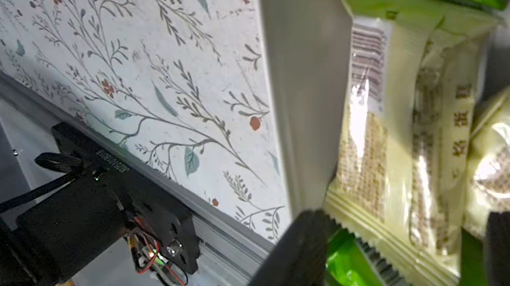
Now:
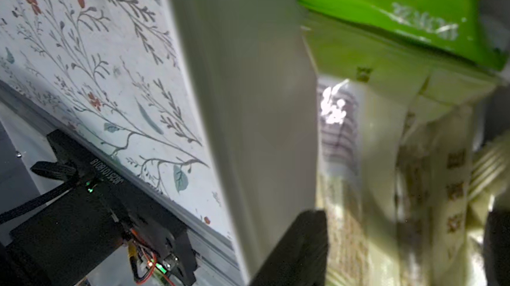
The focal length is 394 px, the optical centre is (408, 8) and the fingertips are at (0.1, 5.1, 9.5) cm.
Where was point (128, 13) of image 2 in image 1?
out of view
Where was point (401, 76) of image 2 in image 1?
[422, 16]
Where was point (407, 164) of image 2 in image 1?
[424, 84]
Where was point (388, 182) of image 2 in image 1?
[407, 102]
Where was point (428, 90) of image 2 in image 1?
[444, 25]
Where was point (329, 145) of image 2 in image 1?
[358, 76]
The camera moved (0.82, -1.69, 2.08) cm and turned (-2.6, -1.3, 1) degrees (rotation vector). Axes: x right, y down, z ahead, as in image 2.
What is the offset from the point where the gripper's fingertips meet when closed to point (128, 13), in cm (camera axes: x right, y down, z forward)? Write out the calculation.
Match in image 1: out of view, so can't triangulate
Estimated depth: about 21.4 cm
Right of the camera = (x - centre x) * depth / focal length = (128 - 408) * 21.4 / 394 = -15.2 cm
Down from the camera = (y - centre y) * depth / focal length = (13 - 8) * 21.4 / 394 = 0.3 cm
Offset = (right, down, depth) - fingertips = (-15.2, 0.3, 21.4) - (0.1, 5.1, 9.5) = (-15.3, -4.8, 11.9) cm
Would the fingertips close on that exact spot? no
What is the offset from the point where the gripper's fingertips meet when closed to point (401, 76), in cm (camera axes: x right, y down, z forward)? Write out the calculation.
Match in image 1: (422, 16)
Lens distortion: small
Without the rotation = (422, 16) rotated by (2.6, 1.3, -1) degrees = (431, -2)
Disparity in y = -2 - 76 = -78 px
Pixels from centre = -2 - 8 = -10 px
Depth = (focal length * move down - pixels from centre * move ahead) / disparity = (394 * (-1.69) - (-10) * 2.08) / (-78) = (-665.86 - (-20.8)) / (-78) = -645.06 / (-78) = 8.3 cm
Right of the camera = (x - centre x) * depth / focal length = (401 - 408) * 8.3 / 394 = -0.1 cm
Down from the camera = (y - centre y) * depth / focal length = (76 - 8) * 8.3 / 394 = 1.4 cm
Offset = (right, down, depth) - fingertips = (-0.1, 1.4, 8.3) - (0.1, 5.1, 9.5) = (-0.2, -3.7, -1.2) cm
Would the fingertips close on that exact spot? no
